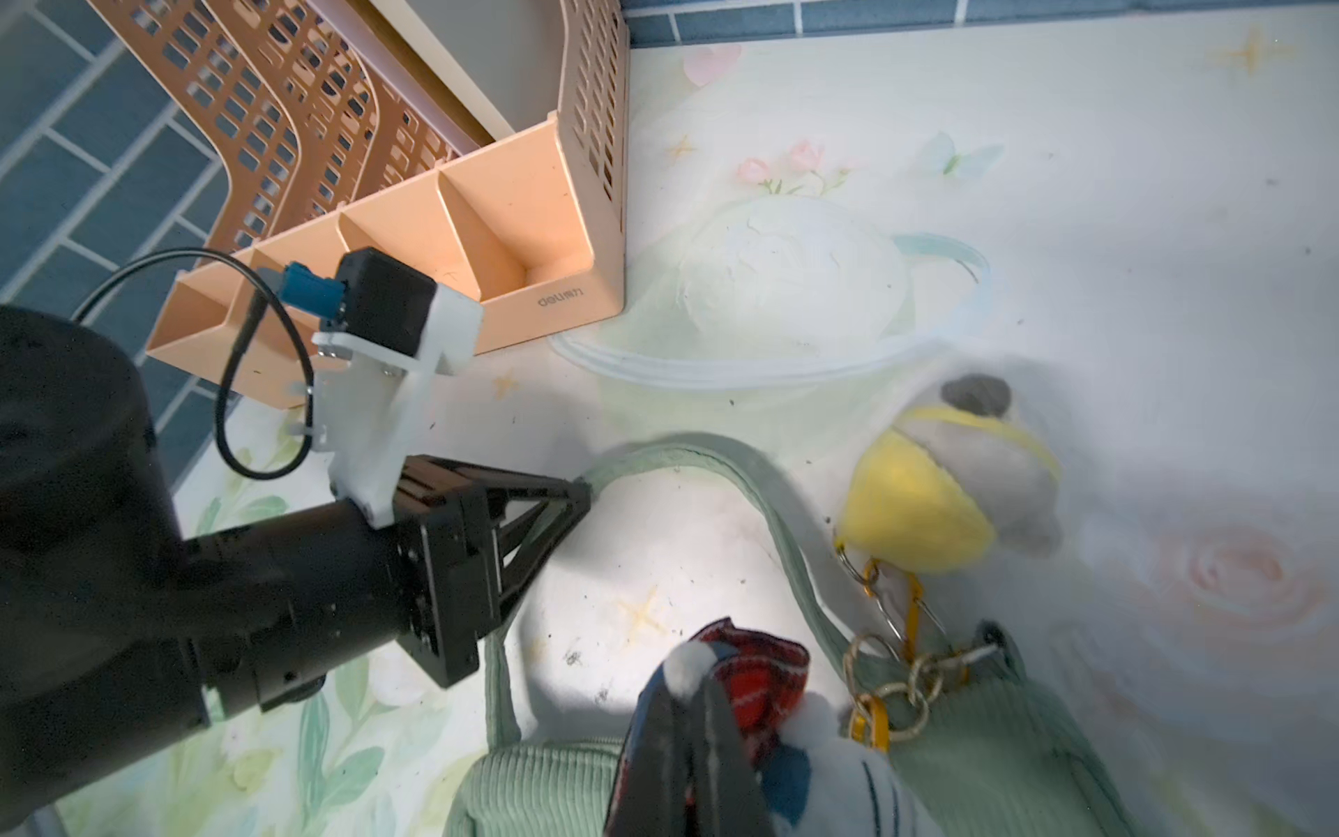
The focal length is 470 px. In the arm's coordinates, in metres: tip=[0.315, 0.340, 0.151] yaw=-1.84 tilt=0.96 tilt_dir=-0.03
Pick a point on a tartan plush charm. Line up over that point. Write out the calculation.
Tartan plush charm: at (761, 674)
Spot straight below the gripper: (777, 693)
Offset right in the image ~ 0.017 m (as if seen from straight overhead; perspective puts the point's pixel left of the landing spot)
Offset up in the image ~ 0.005 m
Image right, in the arm's axes = (cos(yaw), sin(yaw)) = (cos(-1.84), sin(-1.84)) = (-0.266, -0.964)
Image up, in the arm's axes = (-sin(yaw), cos(yaw)) = (0.964, -0.266)
Move = offset right * image right + offset up * image up = 0.017 * (-0.266, -0.964) + 0.005 * (0.964, -0.266) = (0.000, -0.018) m
New position = tip + move = (0.315, 0.340) + (0.000, -0.018) = (0.315, 0.322) m
Distance to move = sqrt(0.000**2 + (-0.018)**2) = 0.018 m
Lined up before moving (within 0.02 m)? 0.018 < 0.02, so yes
